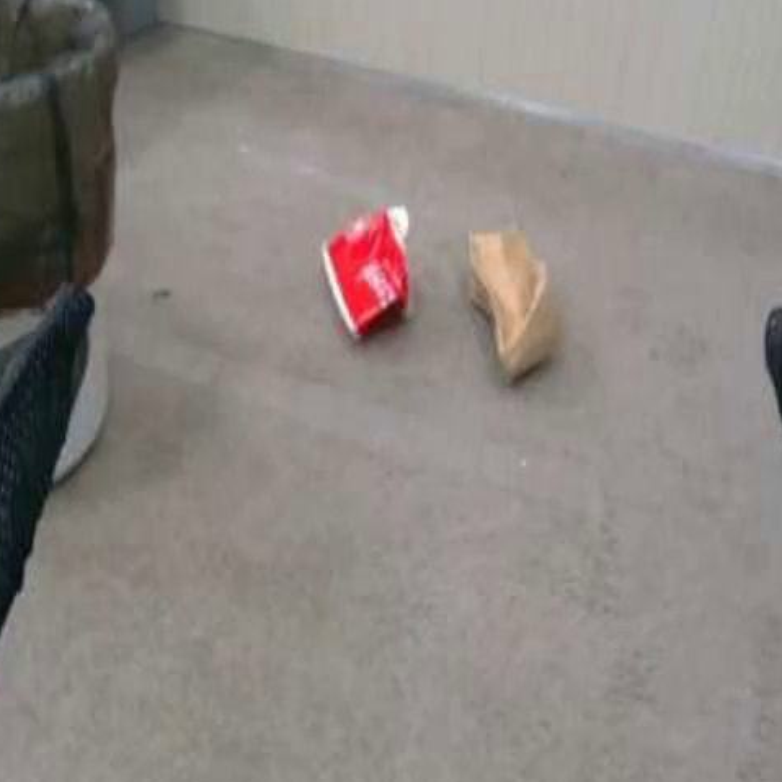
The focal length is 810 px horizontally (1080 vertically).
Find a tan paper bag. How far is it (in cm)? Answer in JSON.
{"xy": [513, 293], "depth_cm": 86.9}
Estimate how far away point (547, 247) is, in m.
1.051
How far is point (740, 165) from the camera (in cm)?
133.2
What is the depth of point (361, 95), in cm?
141.8
